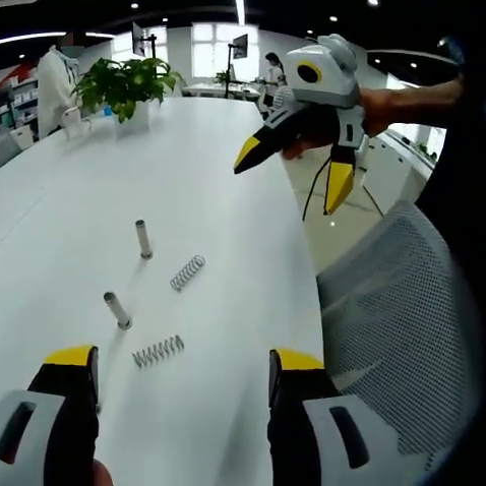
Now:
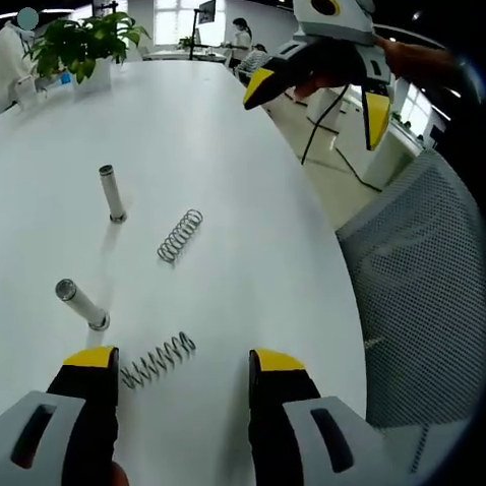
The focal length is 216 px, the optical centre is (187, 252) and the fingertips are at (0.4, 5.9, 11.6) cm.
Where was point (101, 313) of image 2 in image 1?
[127, 317]
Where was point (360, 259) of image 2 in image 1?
[336, 300]
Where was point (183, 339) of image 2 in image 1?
[177, 339]
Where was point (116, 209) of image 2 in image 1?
[145, 250]
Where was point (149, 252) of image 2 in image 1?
[165, 282]
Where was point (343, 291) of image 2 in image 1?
[313, 326]
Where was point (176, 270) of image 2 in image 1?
[182, 296]
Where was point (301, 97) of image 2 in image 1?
[289, 158]
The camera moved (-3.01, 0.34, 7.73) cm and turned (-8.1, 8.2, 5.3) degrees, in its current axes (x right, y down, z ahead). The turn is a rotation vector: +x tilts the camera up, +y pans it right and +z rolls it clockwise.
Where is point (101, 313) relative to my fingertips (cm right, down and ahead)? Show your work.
Same point in image 1: (127, 317)
Lens distortion: small
Corrected for the turn = (127, 317) rotated by (8.1, -8.2, -5.3) degrees = (100, 294)
Disparity in y = 294 - 313 = -19 px
Pixels from centre = 294 - 252 = 42 px
Depth = (focal length · move down - pixels from centre · move ahead) / disparity = (216 · 0.34 - 42 · 7.73) / (-19) = (73.44 - 324.66) / (-19) = -251.22 / (-19) = 13.2 cm
Right of the camera ≈ -5.8 cm
Down from the camera ≈ 4.1 cm
From the fingertips = (right, down, depth) - fingertips = (-5.8, 4.1, 13.2) - (0.4, 5.9, 11.6) = (-6.2, -1.8, 1.6) cm
Between the fingers? no
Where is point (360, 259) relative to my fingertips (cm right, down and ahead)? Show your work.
Same point in image 1: (336, 300)
Lens distortion: too large to triangulate
Depth ≈ 18.5 cm
Right of the camera ≈ 19.4 cm
Down from the camera ≈ 0.8 cm
From the fingertips = (right, down, depth) - fingertips = (19.4, 0.8, 18.5) - (0.4, 5.9, 11.6) = (19.0, -5.1, 6.9) cm
Between the fingers? no
